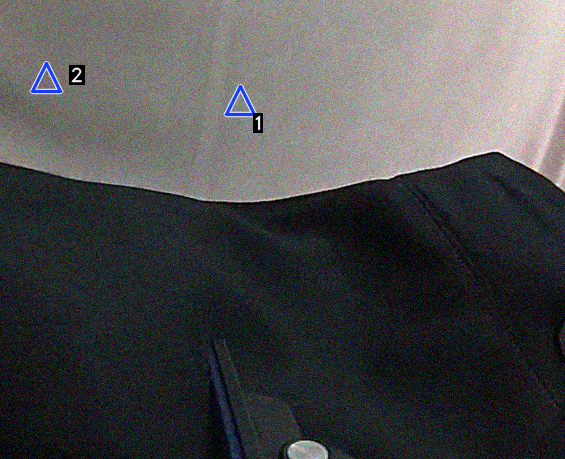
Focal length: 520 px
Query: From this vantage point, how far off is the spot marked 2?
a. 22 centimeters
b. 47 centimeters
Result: a. 22 centimeters
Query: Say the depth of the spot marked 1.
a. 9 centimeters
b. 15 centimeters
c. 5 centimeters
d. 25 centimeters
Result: d. 25 centimeters
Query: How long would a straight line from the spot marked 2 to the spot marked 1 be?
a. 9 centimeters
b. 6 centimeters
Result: a. 9 centimeters
